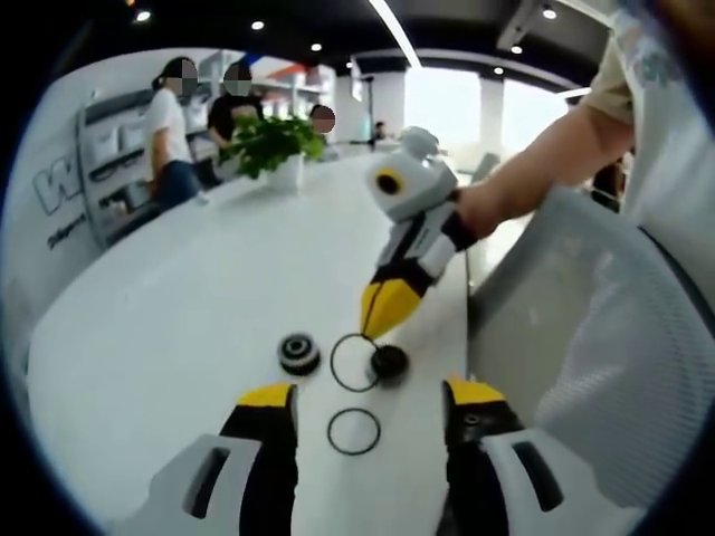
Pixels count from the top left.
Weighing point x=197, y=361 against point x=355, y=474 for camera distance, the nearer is point x=355, y=474.
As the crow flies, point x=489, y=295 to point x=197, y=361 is 37.0cm.
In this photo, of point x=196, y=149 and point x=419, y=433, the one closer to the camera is point x=419, y=433.
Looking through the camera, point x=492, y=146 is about 388.0cm away.
